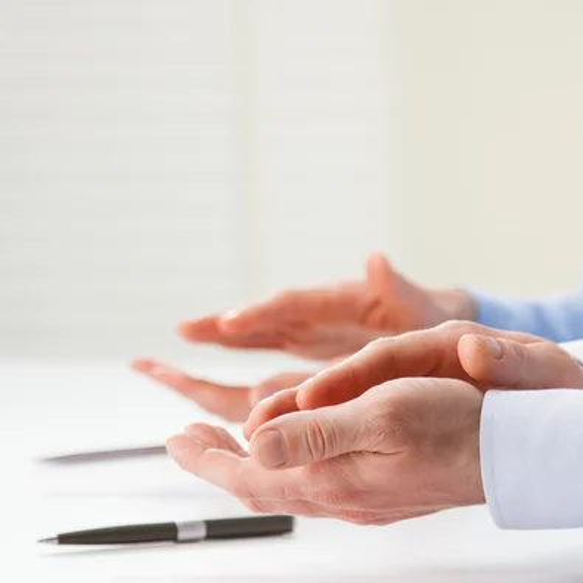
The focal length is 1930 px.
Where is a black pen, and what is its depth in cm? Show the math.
Pixel: (180, 532)
Opposite edges: (39, 540), (292, 523)
Span in the image = √((292 - 39)² + (540 - 523)²) = 254 px
Physical span ≈ 12.1 cm
Depth = focal length · physical span / span in the image = 1930 · 12.1 / 254 = 91.9 cm
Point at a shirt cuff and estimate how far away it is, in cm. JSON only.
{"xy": [567, 459], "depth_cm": 85.7}
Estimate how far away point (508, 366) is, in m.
0.90
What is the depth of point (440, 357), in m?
0.92
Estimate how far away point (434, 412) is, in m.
0.85
